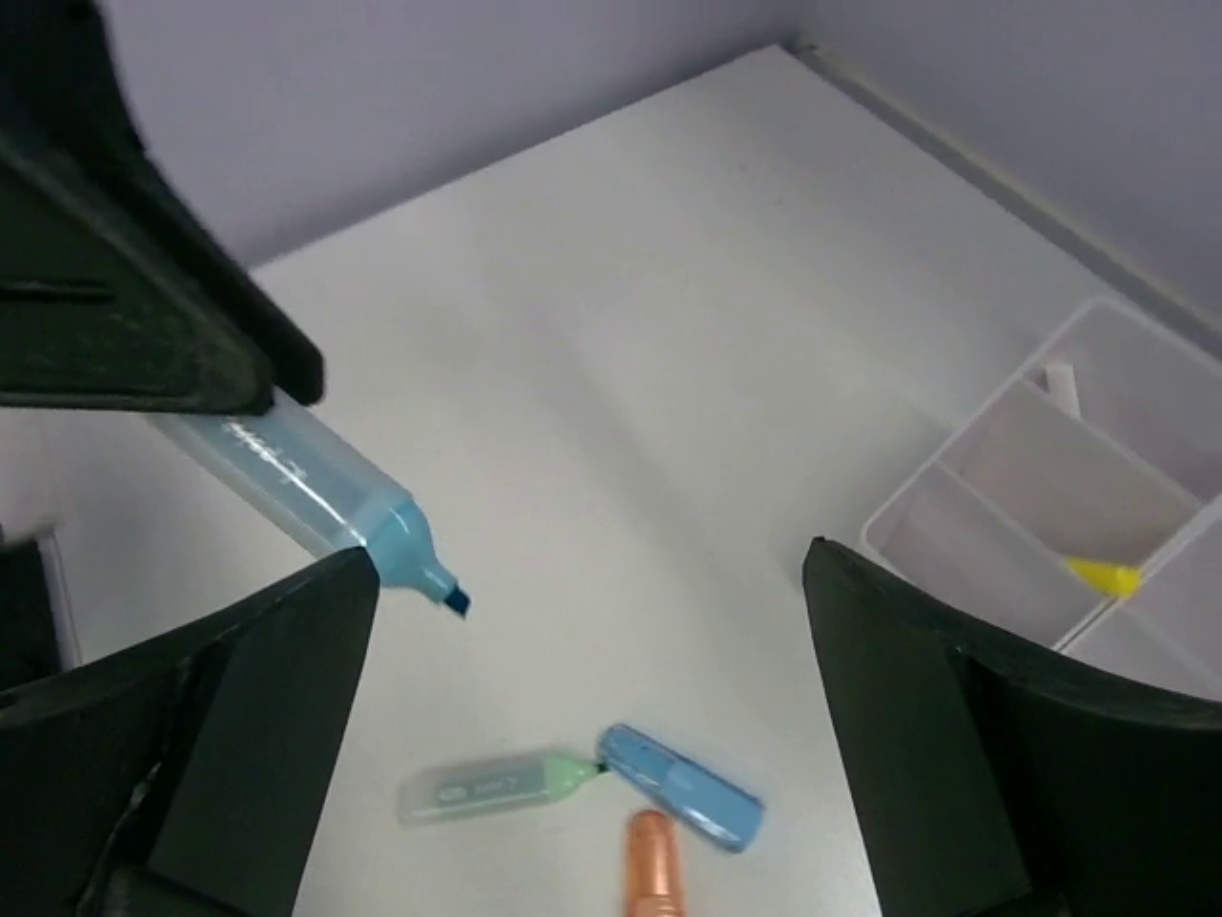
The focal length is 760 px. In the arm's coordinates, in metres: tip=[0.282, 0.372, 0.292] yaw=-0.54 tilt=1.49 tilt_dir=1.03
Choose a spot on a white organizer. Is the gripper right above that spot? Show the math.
White organizer: pixel (1037, 486)
Spot straight below the gripper: (640, 818)
Offset right in the picture ≈ 0.205 m
Offset up in the picture ≈ 0.136 m
Picture right, in the arm's axes = (cos(yaw), sin(yaw)) = (cos(-0.54), sin(-0.54)) = (0.858, -0.514)
Picture up, in the arm's axes = (-sin(yaw), cos(yaw)) = (0.514, 0.858)
Move = offset right × picture right + offset up × picture up = 0.205 × (0.858, -0.514) + 0.136 × (0.514, 0.858) = (0.246, 0.011) m
Goal = tip + move = (0.282, 0.372) + (0.246, 0.011) = (0.528, 0.383) m
Length of the move = √(0.246² + 0.011²) = 0.246 m
Lined up (within 0.02 m)? 0.246 ≥ 0.02, so no
